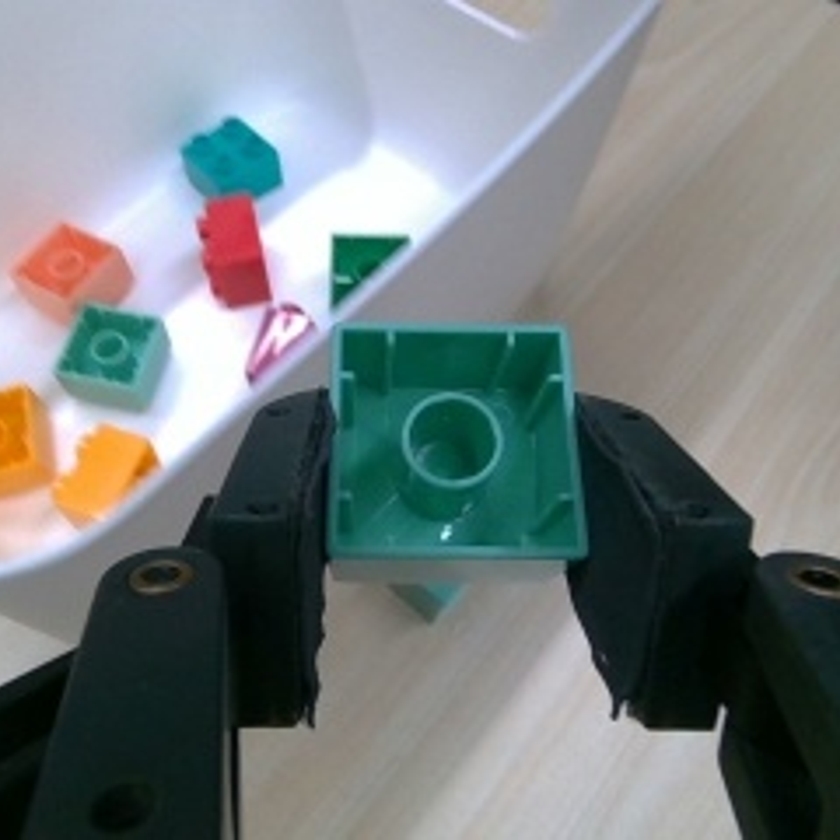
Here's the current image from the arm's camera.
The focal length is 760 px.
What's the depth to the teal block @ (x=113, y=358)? Roughly 27.8 cm.
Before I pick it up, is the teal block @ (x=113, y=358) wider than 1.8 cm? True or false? True
